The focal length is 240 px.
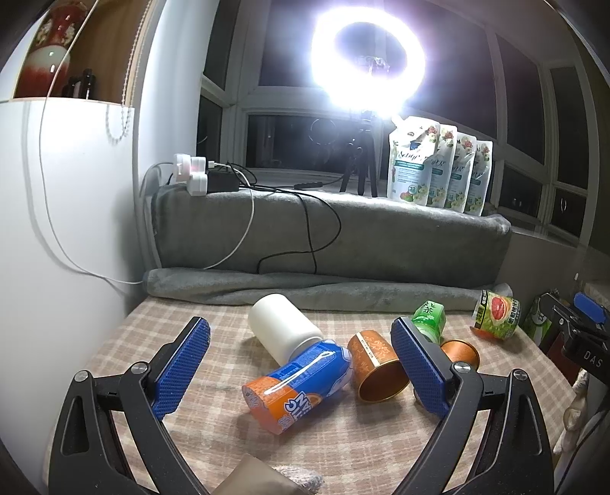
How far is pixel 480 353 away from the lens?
299 mm

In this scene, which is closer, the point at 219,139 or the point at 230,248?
the point at 230,248

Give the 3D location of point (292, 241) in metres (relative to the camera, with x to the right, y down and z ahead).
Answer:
(-0.015, -0.022, 0.425)

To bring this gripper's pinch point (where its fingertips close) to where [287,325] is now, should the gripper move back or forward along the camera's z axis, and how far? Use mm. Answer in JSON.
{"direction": "forward", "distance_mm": 154}

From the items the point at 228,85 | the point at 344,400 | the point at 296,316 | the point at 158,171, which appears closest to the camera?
the point at 344,400

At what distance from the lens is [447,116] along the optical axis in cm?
96.2

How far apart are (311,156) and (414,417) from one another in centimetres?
115.4

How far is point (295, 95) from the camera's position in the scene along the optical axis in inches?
37.42

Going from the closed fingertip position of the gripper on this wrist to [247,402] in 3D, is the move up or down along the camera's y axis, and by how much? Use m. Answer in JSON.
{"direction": "down", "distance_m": 0.129}

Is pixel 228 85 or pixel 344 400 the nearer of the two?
pixel 344 400

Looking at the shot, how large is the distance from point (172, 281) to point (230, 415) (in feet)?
0.907

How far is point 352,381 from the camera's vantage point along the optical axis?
27.6 centimetres

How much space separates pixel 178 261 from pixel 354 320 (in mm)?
371

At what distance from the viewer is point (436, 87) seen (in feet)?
2.975

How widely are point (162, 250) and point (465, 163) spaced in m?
0.757

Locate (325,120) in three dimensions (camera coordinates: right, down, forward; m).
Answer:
(0.123, -0.662, 1.034)

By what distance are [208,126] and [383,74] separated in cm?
82.9

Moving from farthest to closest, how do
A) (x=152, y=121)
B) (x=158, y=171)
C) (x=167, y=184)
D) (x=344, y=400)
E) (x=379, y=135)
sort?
(x=379, y=135) → (x=167, y=184) → (x=158, y=171) → (x=152, y=121) → (x=344, y=400)

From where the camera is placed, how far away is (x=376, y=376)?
26.3 cm

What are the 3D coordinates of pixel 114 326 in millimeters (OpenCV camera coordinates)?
(-373, 146, 345)

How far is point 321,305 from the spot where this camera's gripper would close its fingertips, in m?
0.298

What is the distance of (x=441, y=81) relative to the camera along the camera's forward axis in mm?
889

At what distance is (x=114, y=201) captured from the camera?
0.337 m

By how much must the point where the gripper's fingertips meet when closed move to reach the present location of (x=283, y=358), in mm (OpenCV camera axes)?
(-21, 95, 136)

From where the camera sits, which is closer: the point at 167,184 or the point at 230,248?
the point at 230,248

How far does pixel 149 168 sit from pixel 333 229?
42.3cm

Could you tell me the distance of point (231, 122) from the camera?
0.972 meters
